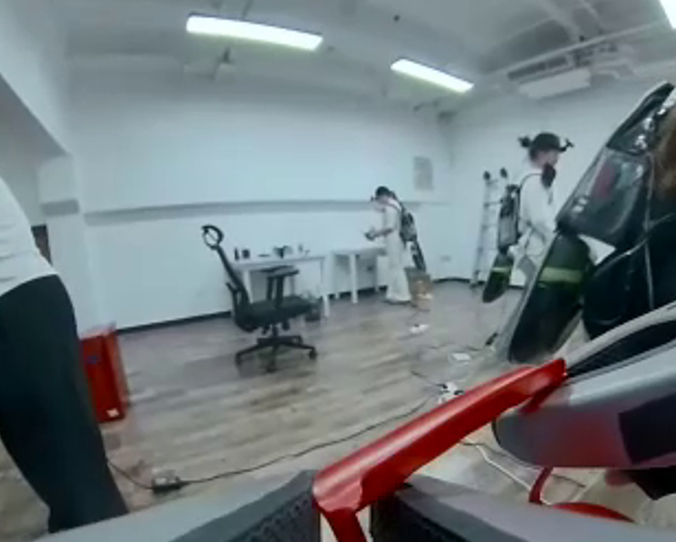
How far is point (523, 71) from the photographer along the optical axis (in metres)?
3.726

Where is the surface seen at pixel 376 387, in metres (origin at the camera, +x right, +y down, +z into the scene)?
(0.246, 0.737, 2.023)

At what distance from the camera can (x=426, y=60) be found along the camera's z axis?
380.5cm

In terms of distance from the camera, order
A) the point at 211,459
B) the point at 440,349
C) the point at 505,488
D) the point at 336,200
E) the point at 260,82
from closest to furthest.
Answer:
the point at 505,488 → the point at 211,459 → the point at 440,349 → the point at 260,82 → the point at 336,200

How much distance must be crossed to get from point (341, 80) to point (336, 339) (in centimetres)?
352.8

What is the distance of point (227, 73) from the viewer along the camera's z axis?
369.6 cm

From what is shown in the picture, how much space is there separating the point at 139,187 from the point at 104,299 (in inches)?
54.58

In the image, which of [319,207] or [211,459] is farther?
[319,207]

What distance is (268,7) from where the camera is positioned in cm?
287.5

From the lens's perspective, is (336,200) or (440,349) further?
(336,200)

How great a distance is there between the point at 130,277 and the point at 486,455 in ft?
13.132

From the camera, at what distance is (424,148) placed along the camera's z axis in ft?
17.907

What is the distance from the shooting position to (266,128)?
418.6 cm

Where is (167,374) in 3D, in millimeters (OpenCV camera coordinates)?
(-1336, 789, 2360)

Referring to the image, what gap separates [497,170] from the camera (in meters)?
4.893

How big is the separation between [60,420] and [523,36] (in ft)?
17.272

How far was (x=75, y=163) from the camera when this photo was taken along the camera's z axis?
3.123 meters

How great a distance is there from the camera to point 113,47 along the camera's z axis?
287.3 centimetres

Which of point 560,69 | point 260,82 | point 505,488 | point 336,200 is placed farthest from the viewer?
point 336,200

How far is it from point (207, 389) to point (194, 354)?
831 mm

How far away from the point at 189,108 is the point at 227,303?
8.194 feet

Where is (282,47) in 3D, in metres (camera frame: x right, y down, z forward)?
(-0.658, -2.695, 3.637)

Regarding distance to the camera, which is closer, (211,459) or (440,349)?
(211,459)
